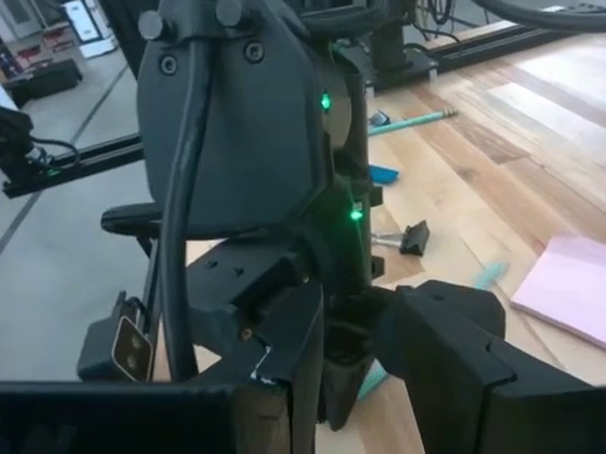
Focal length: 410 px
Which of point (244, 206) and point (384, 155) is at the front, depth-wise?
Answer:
Point (244, 206) is the nearer one.
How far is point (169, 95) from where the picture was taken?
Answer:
5.3 inches.
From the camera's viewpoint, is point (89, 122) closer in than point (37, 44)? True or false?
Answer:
true
